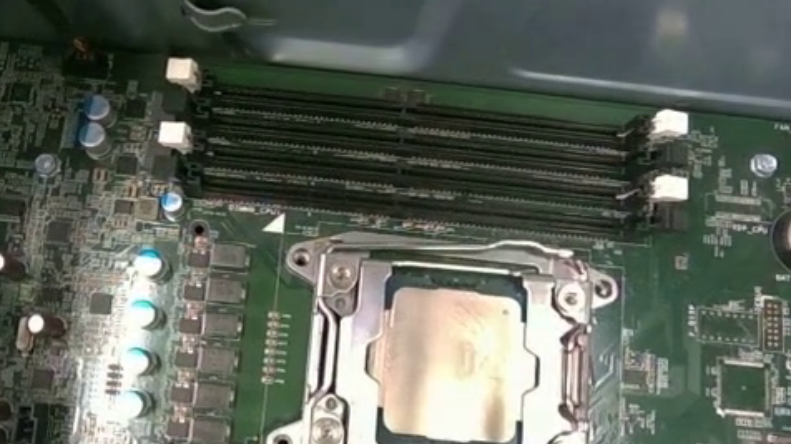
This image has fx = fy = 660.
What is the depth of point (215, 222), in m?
0.204
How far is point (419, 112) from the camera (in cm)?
20.8
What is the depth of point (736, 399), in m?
0.200
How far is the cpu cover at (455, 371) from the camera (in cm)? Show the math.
Real size ≈ 8.3 cm
Edges: (307, 365), (588, 377)
Size in the image = √((588 − 307)² + (377 − 365)²) = 281 px
Depth = focal length × real size ÷ size in the image = 660 × 8.3 ÷ 281 = 19.5 cm
